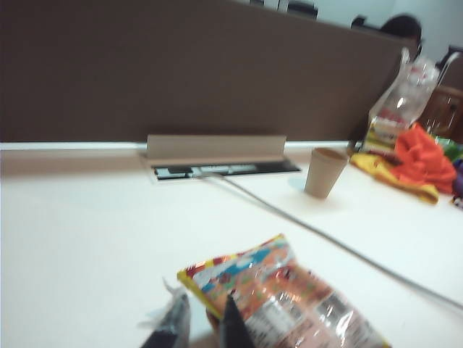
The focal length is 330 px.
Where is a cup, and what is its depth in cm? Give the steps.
Location: (328, 162)
Edges: (316, 196), (331, 150)
Span in the image = √((331 − 316)² + (196 − 150)²) = 48 px
True span ≈ 10.7 cm
Distance = focal length × true span ÷ span in the image = 330 × 10.7 ÷ 48 = 73.6 cm
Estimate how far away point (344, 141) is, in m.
1.025
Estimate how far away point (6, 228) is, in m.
0.452
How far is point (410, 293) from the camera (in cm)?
50.8
